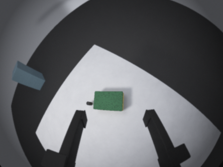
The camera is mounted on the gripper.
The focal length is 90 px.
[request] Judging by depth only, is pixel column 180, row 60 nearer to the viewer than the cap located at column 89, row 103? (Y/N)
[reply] N
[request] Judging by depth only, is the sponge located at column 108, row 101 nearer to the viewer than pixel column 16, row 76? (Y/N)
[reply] Y
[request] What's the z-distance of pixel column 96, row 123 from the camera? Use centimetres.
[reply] Roughly 32.7 cm
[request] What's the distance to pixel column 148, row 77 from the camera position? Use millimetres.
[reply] Roughly 330 mm
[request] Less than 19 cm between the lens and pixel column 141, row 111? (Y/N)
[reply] N
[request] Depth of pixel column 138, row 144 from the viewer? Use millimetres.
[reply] Roughly 264 mm
